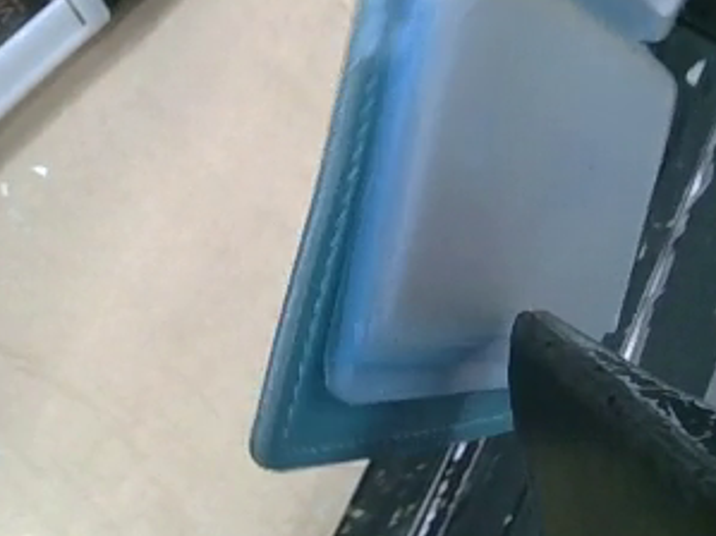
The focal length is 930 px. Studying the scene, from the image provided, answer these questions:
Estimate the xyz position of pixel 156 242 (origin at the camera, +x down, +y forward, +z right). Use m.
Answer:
(-0.014, 0.503, -0.110)

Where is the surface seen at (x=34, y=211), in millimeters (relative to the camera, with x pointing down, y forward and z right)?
(-30, 493, -175)

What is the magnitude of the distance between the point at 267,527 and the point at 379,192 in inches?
15.50

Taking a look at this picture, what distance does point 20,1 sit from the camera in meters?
0.503

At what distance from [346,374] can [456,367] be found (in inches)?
1.07

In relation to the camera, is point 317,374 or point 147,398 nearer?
point 317,374

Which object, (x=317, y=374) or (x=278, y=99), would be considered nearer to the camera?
(x=317, y=374)

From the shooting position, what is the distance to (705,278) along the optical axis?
21.78 inches

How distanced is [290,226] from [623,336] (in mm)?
195

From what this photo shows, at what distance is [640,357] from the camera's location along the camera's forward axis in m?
0.536

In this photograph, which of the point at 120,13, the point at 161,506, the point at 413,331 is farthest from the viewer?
the point at 120,13

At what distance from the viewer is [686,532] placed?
91 millimetres

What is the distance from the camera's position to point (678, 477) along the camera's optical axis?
9.2cm

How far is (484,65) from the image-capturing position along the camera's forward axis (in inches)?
5.25

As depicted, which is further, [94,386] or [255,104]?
[255,104]

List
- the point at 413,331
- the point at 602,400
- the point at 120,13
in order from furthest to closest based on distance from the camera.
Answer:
1. the point at 120,13
2. the point at 413,331
3. the point at 602,400

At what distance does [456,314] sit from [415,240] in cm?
1.9

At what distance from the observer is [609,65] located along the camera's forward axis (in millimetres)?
169

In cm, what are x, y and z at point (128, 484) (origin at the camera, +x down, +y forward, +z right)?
(11.0, 47.8, -11.7)

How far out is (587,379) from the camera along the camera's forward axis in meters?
0.117

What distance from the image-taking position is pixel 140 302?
495 mm

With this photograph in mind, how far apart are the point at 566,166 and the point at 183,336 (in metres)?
0.362

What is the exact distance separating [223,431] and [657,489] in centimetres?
41.2
